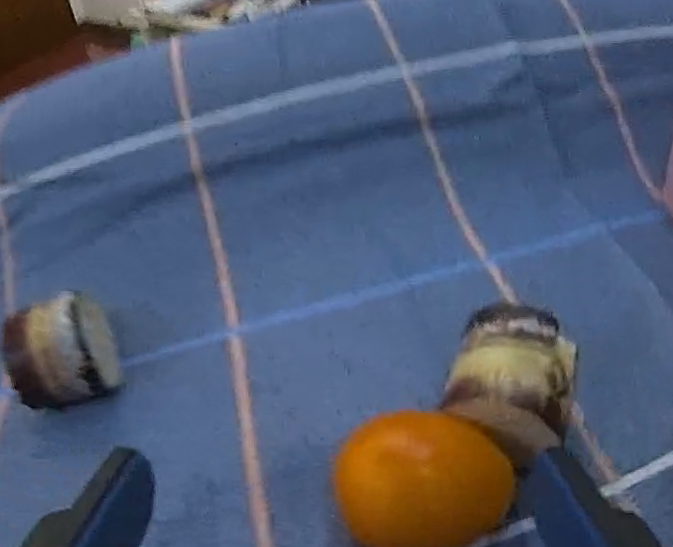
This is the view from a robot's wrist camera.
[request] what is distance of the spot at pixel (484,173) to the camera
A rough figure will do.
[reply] 22 centimeters.
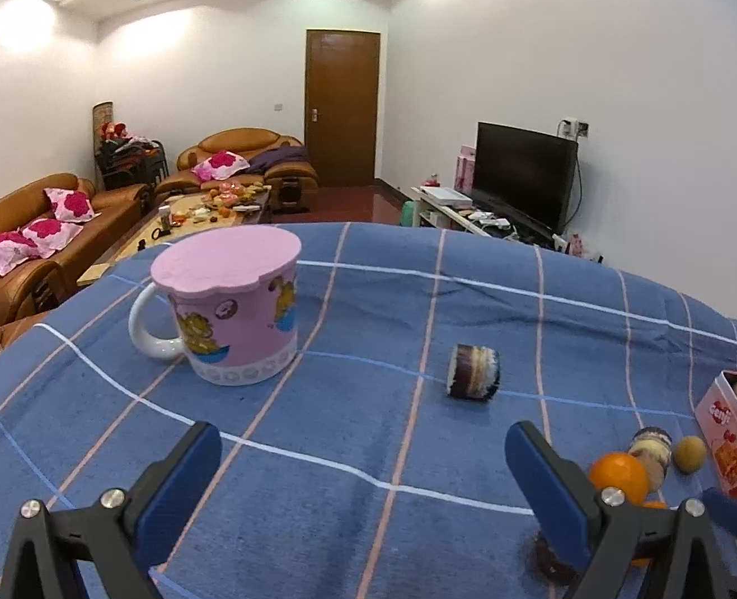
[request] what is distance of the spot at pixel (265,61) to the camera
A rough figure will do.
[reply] 316 centimeters.
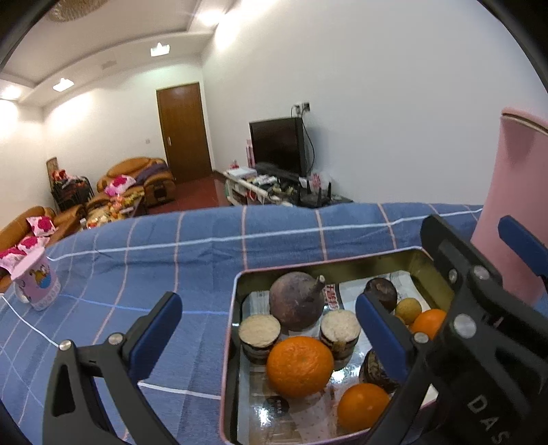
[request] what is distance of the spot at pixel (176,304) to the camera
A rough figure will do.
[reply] 10 centimeters.
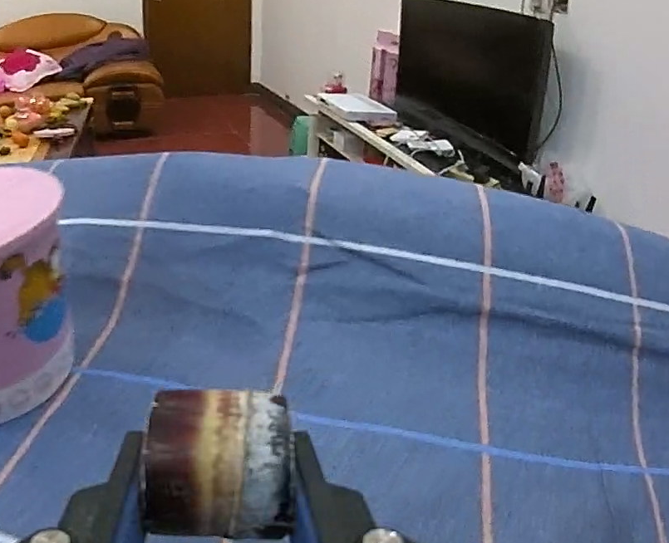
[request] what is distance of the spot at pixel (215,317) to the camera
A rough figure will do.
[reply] 24 centimeters.
